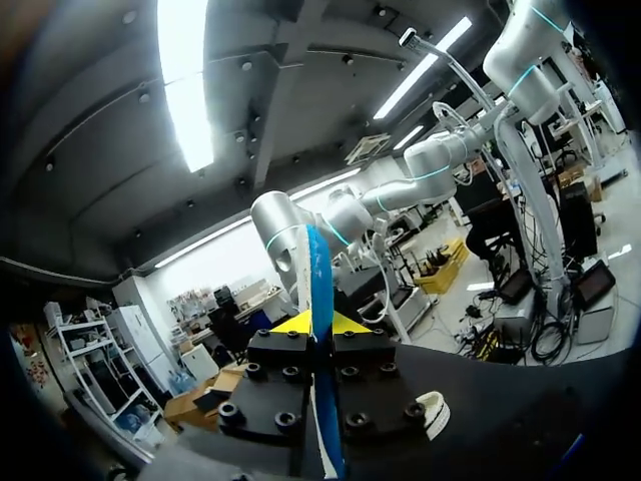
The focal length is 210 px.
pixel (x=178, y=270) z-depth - 4.1m.
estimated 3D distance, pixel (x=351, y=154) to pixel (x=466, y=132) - 4.8m.
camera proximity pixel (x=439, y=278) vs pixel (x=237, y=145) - Pixel (x=439, y=278).
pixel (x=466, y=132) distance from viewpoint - 0.6m.
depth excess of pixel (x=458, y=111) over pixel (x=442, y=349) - 2.5m.
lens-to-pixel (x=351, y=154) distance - 5.1m.
